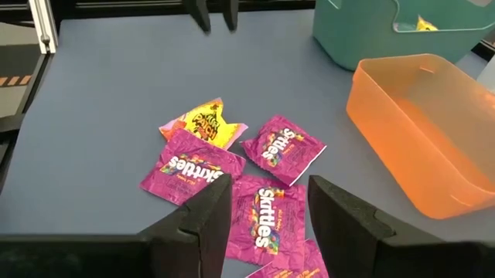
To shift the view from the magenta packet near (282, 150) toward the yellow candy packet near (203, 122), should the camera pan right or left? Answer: left
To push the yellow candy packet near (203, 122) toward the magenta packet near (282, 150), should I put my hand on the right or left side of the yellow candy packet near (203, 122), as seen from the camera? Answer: left
